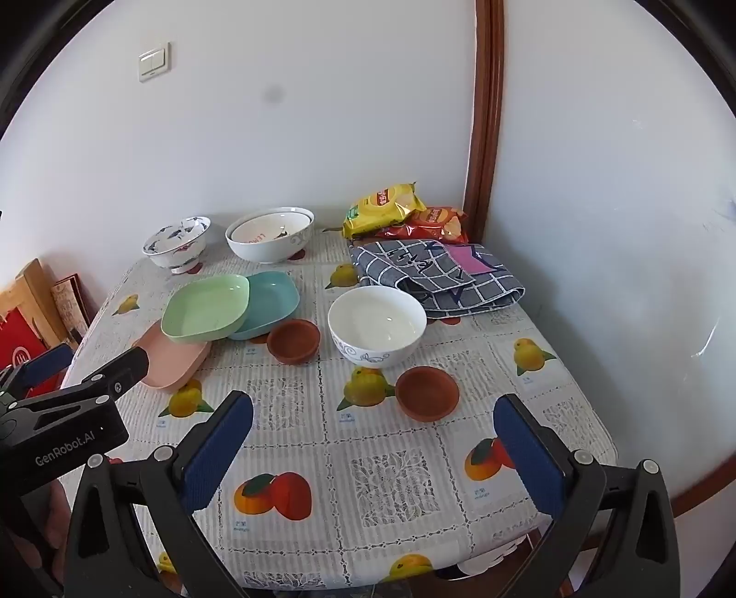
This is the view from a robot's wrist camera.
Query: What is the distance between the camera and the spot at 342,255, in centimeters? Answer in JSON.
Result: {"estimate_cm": 58.1}
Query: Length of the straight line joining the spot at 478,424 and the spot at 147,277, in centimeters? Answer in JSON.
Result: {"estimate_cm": 74.3}
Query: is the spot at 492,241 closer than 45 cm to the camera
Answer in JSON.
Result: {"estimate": false}
